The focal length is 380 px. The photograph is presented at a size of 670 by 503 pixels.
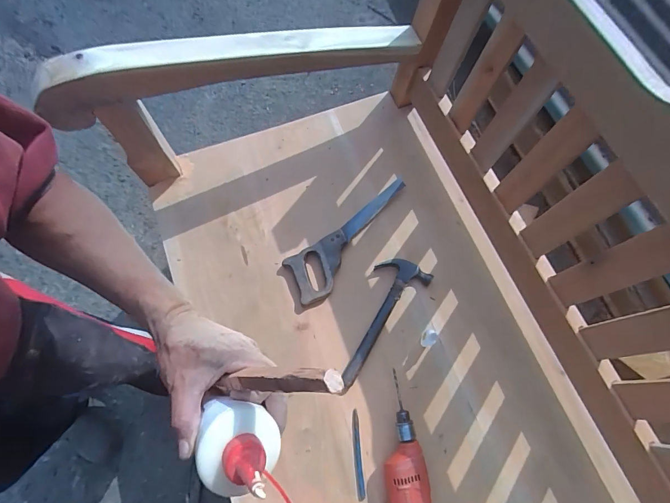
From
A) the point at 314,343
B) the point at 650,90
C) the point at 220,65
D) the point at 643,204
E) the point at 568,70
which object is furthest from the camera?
the point at 314,343

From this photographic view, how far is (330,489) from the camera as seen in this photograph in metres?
0.70

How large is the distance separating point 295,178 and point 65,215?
23.59 inches

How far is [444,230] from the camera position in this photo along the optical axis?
0.88 meters

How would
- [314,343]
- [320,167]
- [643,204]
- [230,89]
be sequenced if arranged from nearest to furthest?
[643,204], [314,343], [320,167], [230,89]

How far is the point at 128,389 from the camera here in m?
1.20

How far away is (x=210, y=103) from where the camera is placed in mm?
1659

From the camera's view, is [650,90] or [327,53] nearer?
[650,90]

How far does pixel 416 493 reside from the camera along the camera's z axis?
0.65 m

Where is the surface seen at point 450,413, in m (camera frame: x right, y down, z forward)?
(0.228, 0.319, 0.748)

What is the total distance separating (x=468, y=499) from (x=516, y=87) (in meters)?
0.77

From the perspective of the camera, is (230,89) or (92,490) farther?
(230,89)

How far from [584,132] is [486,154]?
0.821 feet

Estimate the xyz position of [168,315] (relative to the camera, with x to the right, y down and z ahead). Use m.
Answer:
(-0.154, 0.059, 0.354)

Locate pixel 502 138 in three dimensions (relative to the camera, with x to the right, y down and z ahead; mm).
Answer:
(326, -220, 721)

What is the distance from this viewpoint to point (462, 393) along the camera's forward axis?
76.6cm

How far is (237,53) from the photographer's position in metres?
0.69

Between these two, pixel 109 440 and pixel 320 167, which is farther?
pixel 109 440

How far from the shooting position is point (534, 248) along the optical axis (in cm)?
71.2

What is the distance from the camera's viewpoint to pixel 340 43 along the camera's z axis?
73.8 centimetres

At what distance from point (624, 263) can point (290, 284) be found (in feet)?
1.95

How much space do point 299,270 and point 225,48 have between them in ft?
1.48

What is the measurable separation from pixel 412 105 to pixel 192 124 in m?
1.05
